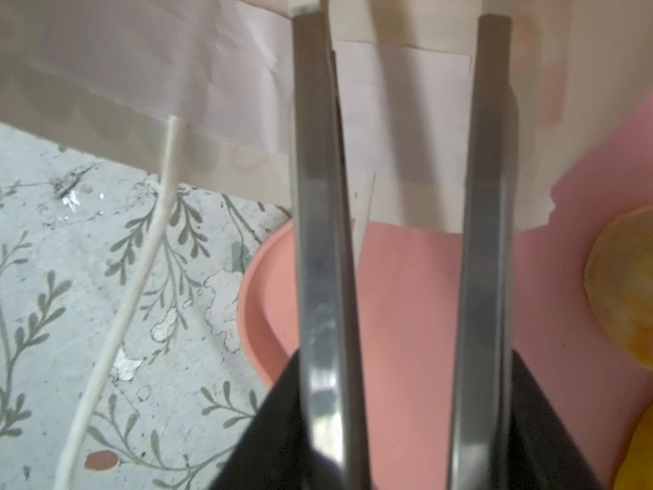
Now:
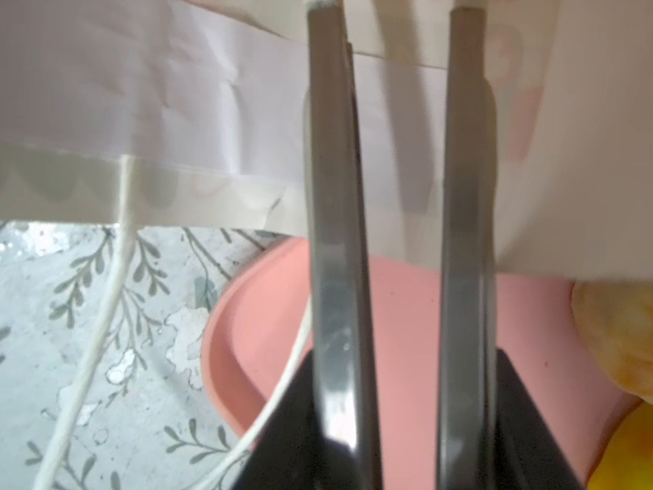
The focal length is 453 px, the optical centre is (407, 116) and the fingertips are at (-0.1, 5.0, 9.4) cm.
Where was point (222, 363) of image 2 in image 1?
[256, 326]
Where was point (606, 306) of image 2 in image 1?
[615, 275]
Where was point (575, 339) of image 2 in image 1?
[589, 317]
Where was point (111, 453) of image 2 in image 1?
[152, 411]
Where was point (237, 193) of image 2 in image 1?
[275, 170]
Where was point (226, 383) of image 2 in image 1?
[260, 346]
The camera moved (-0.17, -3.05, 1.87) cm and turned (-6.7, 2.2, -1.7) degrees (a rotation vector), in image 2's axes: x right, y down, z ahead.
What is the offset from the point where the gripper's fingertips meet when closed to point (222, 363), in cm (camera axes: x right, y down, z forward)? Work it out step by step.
In image 1: (256, 326)
Lens distortion: small
Corrected for the turn = (256, 326) rotated by (6.7, -2.2, 1.7) degrees = (238, 262)
Shift in y = 262 − 363 = -101 px
Pixels from centre = 262 − 116 = 146 px
Depth = (focal length × move down − pixels from centre × move ahead) / shift = (453 × (-3.05) − 146 × 1.87) / (-101) = (-1381.65 − 273.02) / (-101) = -1654.67 / (-101) = 16.4 cm
Right of the camera ≈ -6.7 cm
Down from the camera ≈ 8.4 cm
From the fingertips = (right, down, depth) − fingertips = (-6.7, 8.4, 16.4) − (-0.1, 5.0, 9.4) = (-6.6, 3.4, 7.0) cm
Would closing now pinch that exact spot? no
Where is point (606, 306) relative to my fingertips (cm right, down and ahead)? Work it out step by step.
In image 1: (615, 275)
Lens distortion: small
Corrected for the turn = (615, 275) rotated by (6.7, -2.2, 1.7) degrees = (584, 221)
Shift in y = 221 − 306 = -85 px
Pixels from centre = 221 − 116 = 105 px
Depth = (focal length × move down − pixels from centre × move ahead) / shift = (453 × (-3.05) − 105 × 1.87) / (-85) = (-1381.65 − 196.35) / (-85) = -1578 / (-85) = 18.6 cm
Right of the camera ≈ 8.2 cm
Down from the camera ≈ 7.3 cm
From the fingertips = (right, down, depth) − fingertips = (8.2, 7.3, 18.6) − (-0.1, 5.0, 9.4) = (8.3, 2.3, 9.2) cm
Would closing now pinch that exact spot? no
